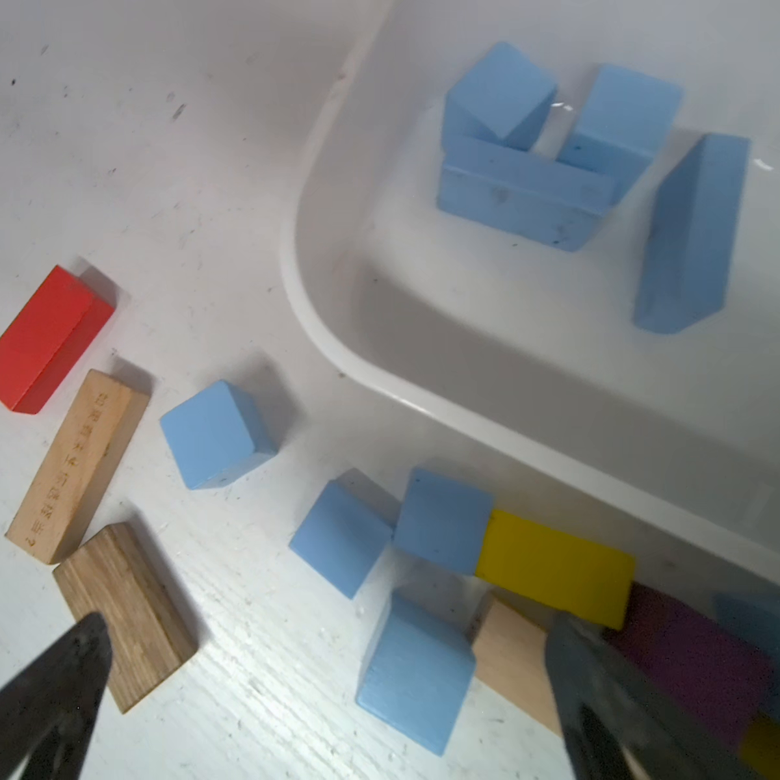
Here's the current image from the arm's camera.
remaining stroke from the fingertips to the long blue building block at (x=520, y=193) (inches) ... 4.5
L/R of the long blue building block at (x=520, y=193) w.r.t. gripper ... right
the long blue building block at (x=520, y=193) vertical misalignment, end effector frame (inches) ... up by 3.0
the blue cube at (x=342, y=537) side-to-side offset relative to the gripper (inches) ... right by 0.2
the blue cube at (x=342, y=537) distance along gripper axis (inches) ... 2.4
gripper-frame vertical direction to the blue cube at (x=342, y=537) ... down
